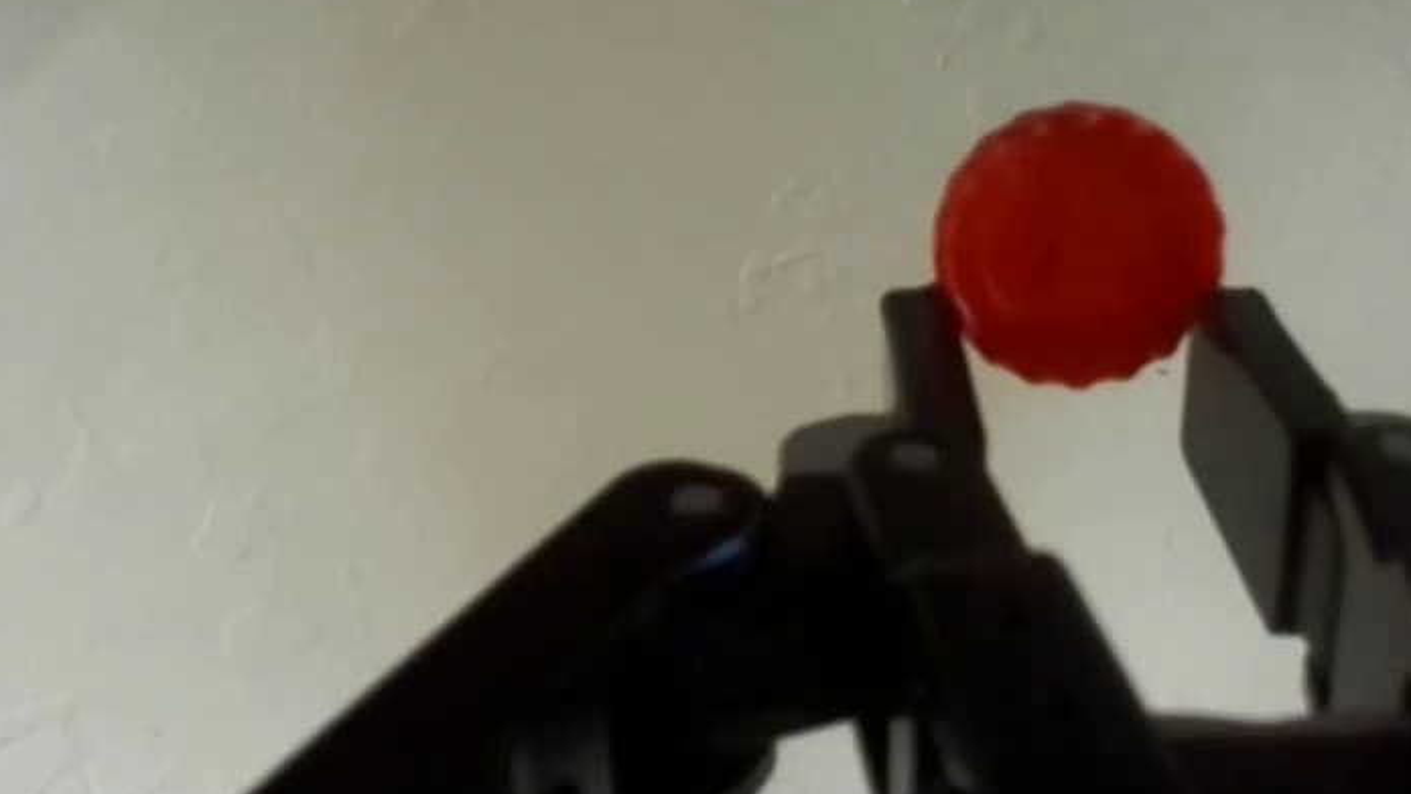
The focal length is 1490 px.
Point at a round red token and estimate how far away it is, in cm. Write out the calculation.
Location: (1079, 238)
Edges: (1017, 119), (1141, 366)
Size in pixels = sqrt((1141 - 1017)**2 + (366 - 119)**2) = 276 px
Real size ~ 3.0 cm
Depth = focal length * real size / size in pixels = 1490 * 3.0 / 276 = 16.2 cm
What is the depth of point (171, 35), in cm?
35.7
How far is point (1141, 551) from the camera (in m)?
0.376
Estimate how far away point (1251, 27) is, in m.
0.349
